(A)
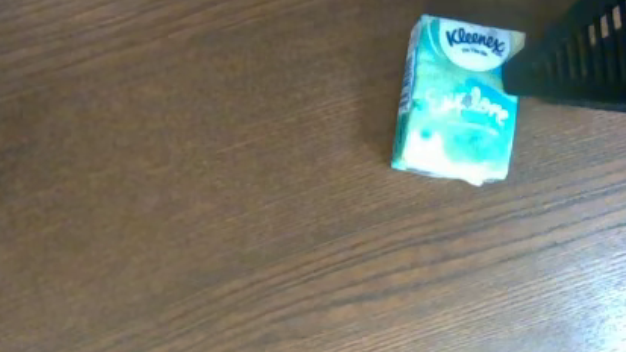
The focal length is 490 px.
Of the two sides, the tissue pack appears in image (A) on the right.
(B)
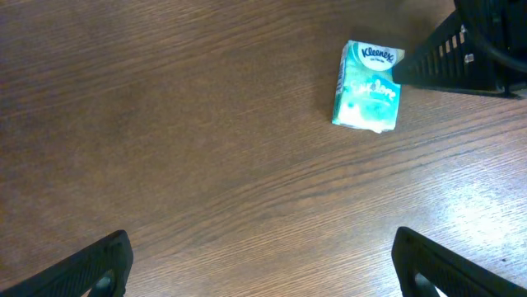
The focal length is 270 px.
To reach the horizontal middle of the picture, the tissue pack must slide left.
